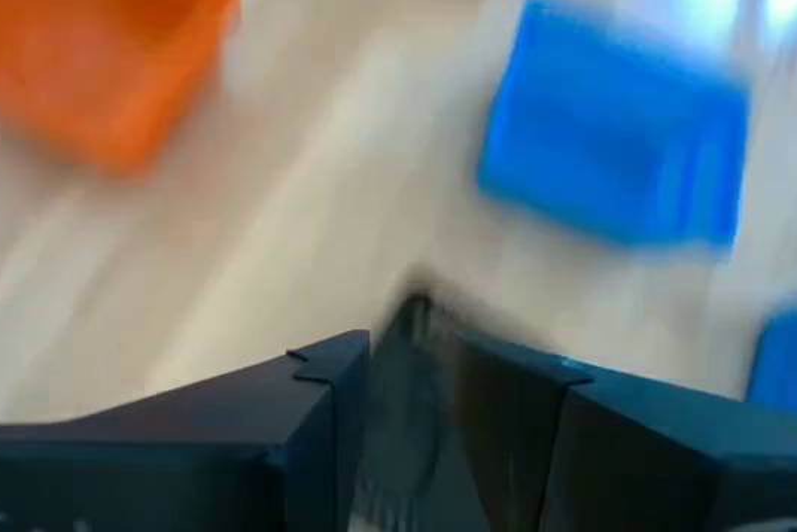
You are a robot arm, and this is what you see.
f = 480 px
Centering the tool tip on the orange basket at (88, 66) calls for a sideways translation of 165 mm to the left.
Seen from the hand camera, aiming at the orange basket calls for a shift up.
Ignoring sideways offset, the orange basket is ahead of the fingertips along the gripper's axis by 195 mm.
